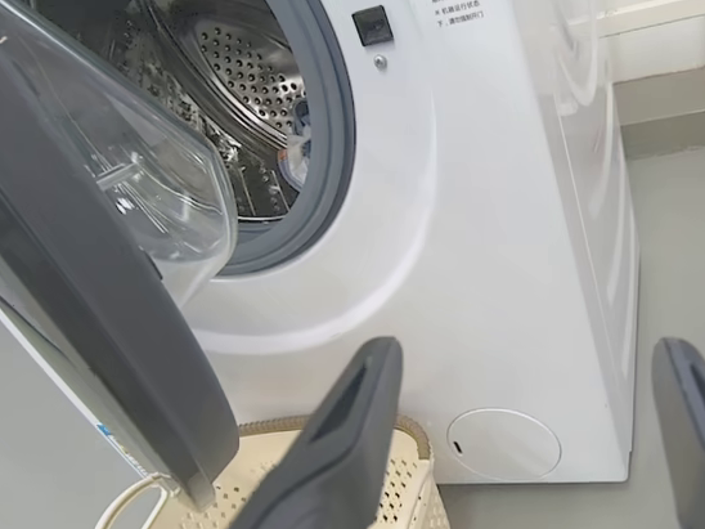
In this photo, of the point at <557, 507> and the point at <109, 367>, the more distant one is the point at <557, 507>.
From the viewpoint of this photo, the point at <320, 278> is 54 centimetres away.
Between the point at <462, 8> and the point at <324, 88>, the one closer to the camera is the point at <462, 8>.
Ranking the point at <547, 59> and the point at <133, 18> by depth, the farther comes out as the point at <133, 18>.
